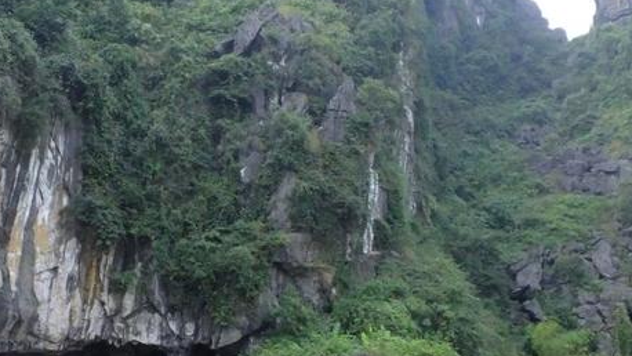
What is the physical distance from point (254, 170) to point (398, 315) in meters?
8.06

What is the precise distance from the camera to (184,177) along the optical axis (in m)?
38.7

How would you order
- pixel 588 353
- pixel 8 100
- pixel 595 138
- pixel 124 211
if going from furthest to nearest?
pixel 595 138 > pixel 588 353 > pixel 124 211 > pixel 8 100

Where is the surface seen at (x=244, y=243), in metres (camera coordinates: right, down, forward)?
(-2.70, 2.47, 37.08)

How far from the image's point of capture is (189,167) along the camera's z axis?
3908cm

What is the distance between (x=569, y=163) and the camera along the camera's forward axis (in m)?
58.8

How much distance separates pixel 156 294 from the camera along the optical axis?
1439 inches

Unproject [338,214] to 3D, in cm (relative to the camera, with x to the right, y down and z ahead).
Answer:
(86, 145, 3955)

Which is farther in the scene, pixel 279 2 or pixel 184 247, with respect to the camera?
pixel 279 2

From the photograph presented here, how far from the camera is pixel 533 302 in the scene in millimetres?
47797

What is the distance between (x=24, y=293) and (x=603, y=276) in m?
29.0

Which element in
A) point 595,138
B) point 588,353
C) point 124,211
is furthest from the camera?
point 595,138

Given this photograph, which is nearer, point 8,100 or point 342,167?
point 8,100

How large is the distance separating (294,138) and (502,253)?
15.8 m

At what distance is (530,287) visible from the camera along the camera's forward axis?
48.6 m

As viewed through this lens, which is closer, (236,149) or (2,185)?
(2,185)

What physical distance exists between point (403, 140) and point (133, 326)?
18685mm

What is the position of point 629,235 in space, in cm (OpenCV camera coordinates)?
(1548, 285, 5128)

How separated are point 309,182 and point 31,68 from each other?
478 inches

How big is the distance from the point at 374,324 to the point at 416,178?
581 inches

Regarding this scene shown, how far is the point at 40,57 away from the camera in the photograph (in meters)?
33.2

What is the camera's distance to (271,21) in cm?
4434

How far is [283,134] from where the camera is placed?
40.0 m
